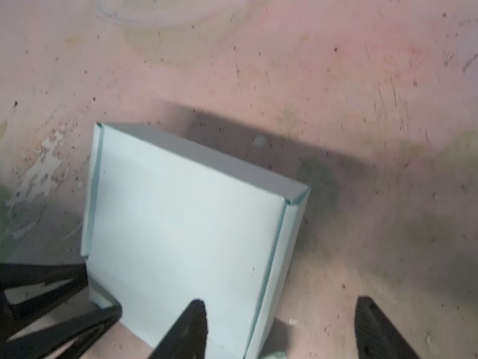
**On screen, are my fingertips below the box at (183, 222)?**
Yes.

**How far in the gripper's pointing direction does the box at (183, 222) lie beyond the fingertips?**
About 8.2 centimetres along the axis.

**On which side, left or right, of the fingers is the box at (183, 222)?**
That's left.

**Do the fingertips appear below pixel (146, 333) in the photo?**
No.

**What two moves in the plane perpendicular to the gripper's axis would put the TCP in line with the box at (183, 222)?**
Move the gripper 5.9 centimetres to the left and 3.1 centimetres down.

